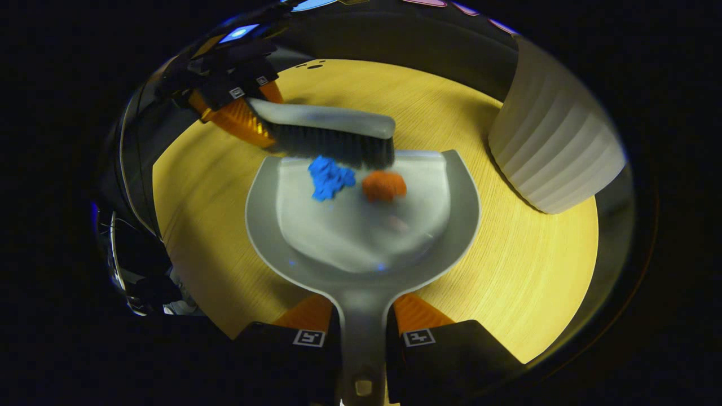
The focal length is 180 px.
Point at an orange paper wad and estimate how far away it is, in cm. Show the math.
Location: (384, 186)
Endpoints: (361, 186), (406, 186)
Span in pixels = 406 - 361 = 45 px
True span ≈ 4.1 cm
Distance = focal length * true span / span in pixels = 180 * 4.1 / 45 = 16.4 cm
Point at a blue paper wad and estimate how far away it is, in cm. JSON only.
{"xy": [329, 177], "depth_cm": 16.9}
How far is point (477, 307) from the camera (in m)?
0.116
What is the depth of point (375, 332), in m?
0.077
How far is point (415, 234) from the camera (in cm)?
14.6
